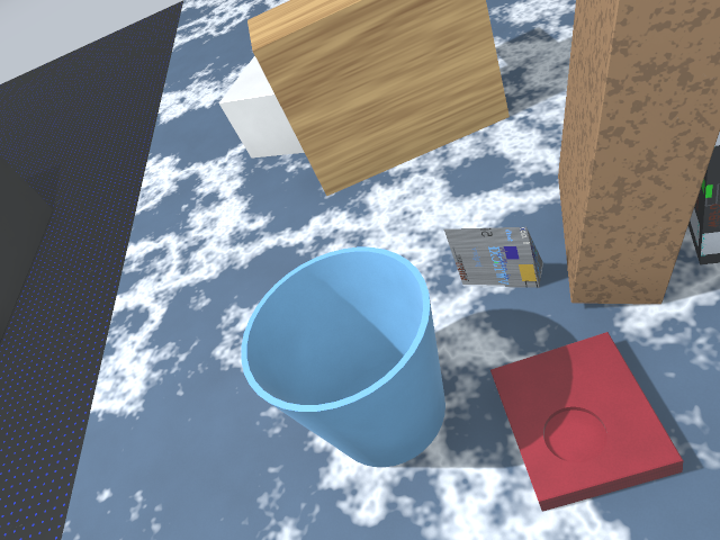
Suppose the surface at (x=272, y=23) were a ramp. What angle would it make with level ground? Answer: 0°
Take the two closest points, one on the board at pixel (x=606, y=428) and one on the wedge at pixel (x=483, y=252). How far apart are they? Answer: 51 millimeters
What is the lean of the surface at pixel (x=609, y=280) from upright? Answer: 0°
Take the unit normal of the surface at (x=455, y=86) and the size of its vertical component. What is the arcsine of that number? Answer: 0°
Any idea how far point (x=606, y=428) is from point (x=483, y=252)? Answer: 115 millimeters
